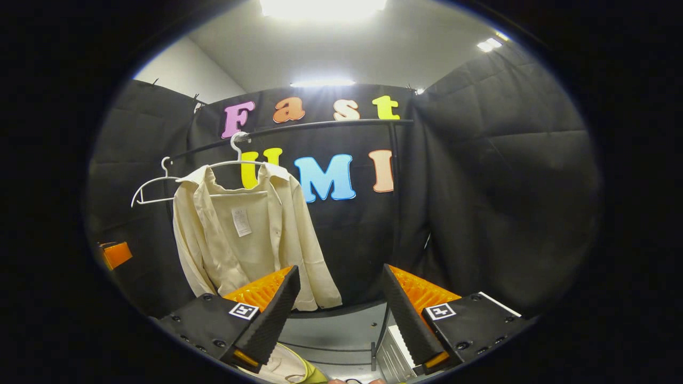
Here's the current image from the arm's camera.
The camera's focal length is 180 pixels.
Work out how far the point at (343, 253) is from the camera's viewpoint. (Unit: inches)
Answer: The depth at the point at (343, 253) is 41.7 in.
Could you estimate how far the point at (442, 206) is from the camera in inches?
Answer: Relative to the camera, the point at (442, 206) sits at a depth of 34.7 in.
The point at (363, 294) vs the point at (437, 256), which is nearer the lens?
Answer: Between the point at (363, 294) and the point at (437, 256), the one that comes first in depth is the point at (437, 256).
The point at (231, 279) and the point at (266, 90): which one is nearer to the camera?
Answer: Of the point at (231, 279) and the point at (266, 90), the camera is closer to the point at (231, 279).
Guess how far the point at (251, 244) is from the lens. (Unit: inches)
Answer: Relative to the camera, the point at (251, 244) sits at a depth of 17.0 in.
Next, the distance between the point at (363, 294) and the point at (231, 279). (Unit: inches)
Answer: The distance from the point at (363, 294) to the point at (231, 279) is 43.7 in.
